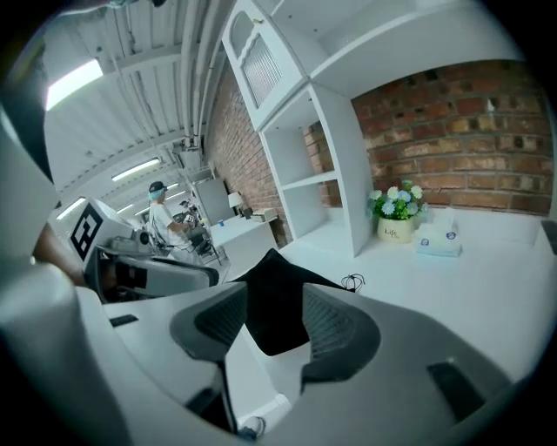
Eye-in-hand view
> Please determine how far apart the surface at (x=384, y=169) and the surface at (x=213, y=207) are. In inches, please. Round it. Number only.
93
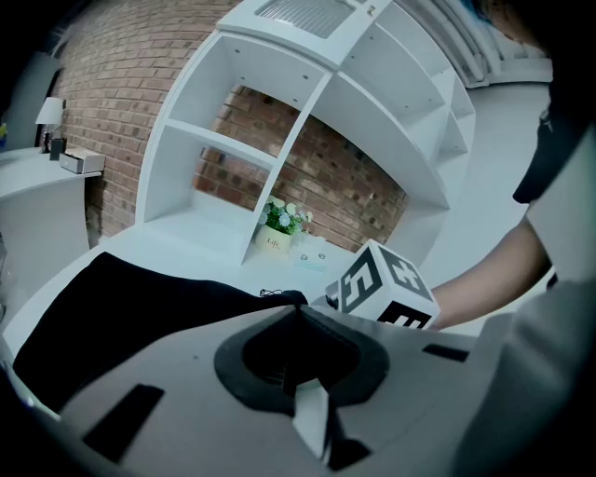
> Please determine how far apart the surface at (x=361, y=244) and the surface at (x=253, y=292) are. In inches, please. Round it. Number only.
27
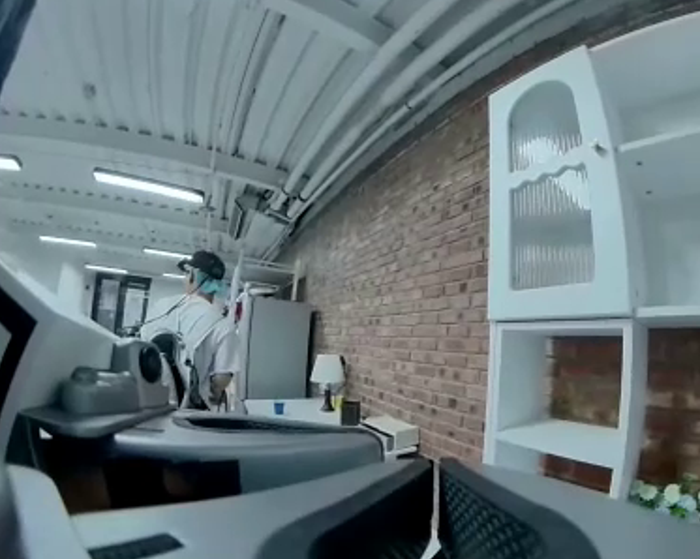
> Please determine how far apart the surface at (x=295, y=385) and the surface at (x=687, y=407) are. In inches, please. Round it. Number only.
94
